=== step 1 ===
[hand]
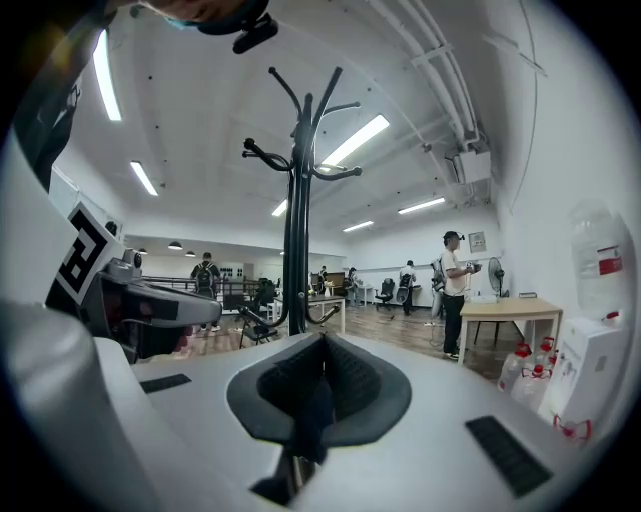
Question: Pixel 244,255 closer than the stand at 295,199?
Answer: No.

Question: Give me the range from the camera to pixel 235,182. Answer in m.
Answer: 3.45

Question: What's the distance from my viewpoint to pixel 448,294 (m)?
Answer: 1.74

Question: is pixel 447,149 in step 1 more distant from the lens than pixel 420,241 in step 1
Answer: No.

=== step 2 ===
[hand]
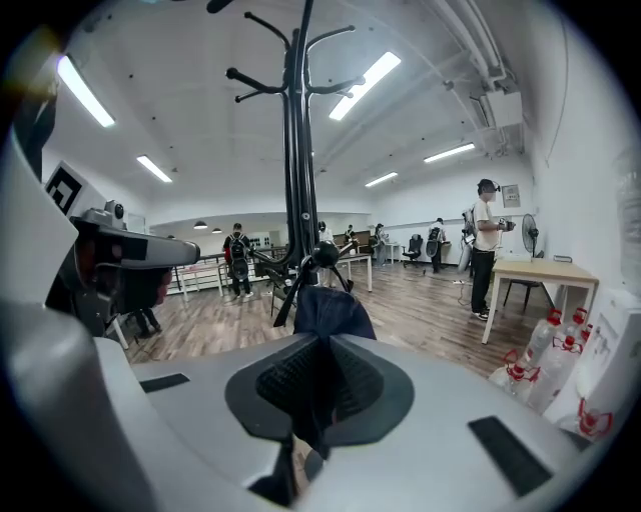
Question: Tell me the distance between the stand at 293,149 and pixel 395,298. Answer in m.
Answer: 2.99

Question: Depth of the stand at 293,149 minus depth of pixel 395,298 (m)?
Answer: -2.48

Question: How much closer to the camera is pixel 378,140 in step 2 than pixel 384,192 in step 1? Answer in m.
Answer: 0.84

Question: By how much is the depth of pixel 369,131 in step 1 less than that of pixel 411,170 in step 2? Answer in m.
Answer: 2.89

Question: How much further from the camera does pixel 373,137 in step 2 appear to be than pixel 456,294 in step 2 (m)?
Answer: 0.71

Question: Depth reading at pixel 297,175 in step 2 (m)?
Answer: 0.23

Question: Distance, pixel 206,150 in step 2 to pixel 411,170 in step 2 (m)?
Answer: 6.16

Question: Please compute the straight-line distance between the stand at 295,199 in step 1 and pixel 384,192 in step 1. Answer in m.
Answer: 4.47

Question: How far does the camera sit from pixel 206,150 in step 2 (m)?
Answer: 2.70

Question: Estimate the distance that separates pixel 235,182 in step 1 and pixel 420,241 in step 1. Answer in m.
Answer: 5.95

